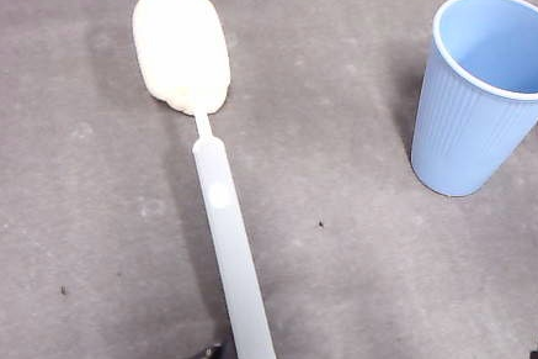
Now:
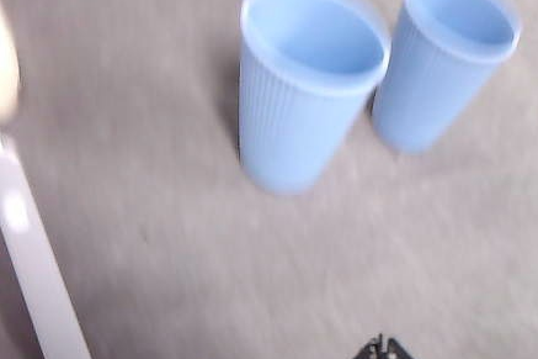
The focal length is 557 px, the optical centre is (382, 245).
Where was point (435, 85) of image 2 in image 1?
out of view
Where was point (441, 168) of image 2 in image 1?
out of view
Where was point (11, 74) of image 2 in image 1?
[225, 71]
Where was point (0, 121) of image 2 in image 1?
[210, 110]
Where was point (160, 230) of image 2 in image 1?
[335, 220]
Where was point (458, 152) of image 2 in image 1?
out of view
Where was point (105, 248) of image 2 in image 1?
[287, 232]
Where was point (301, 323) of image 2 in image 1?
[457, 325]
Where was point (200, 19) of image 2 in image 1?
[384, 26]
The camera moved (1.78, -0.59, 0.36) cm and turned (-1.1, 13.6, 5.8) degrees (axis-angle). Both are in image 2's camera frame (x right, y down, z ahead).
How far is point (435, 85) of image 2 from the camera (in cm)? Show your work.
Match in image 1: out of view, so can't triangulate
Depth ~ 35.9 cm
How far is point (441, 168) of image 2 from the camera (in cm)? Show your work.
Match in image 1: out of view, so can't triangulate
Depth ~ 43.5 cm
